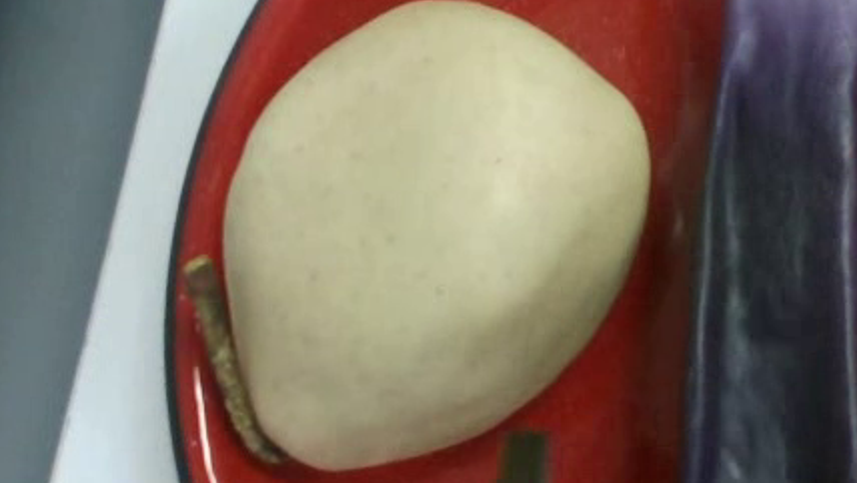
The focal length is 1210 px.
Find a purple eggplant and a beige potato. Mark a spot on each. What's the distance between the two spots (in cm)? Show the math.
Purple eggplant: pixel (791, 257), depth ≈ 22.0 cm
Beige potato: pixel (431, 287), depth ≈ 20.1 cm
Gap across the image ≈ 6.3 cm
Depth gap = 22.0 - 20.1 = 1.9 cm
Straight-line distance = √(gap across the image² + depth gap²) = √(6.3² + 1.9²) = 6.6 cm
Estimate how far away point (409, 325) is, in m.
0.203
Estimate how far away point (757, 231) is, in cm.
22.2
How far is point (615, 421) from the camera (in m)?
0.250
